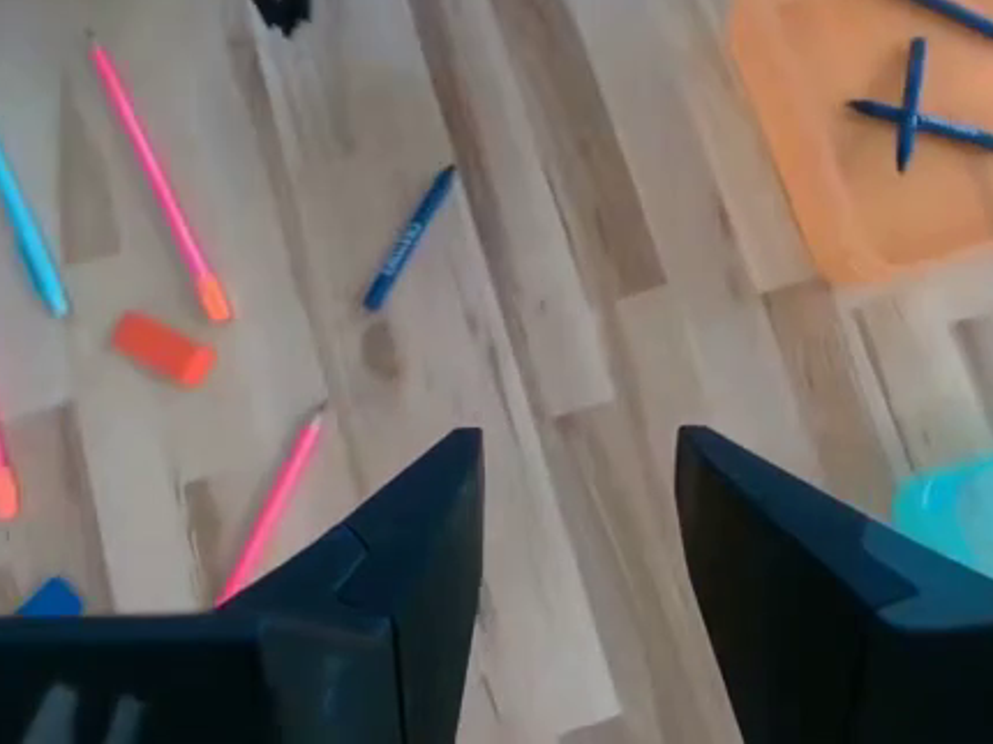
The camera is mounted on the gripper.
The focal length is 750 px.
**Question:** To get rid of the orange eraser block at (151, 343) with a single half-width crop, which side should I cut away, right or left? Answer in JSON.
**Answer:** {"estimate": "left"}

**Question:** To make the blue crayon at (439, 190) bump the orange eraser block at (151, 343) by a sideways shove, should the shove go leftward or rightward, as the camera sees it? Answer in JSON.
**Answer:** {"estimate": "leftward"}

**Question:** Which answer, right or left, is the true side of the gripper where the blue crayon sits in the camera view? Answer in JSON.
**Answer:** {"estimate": "left"}

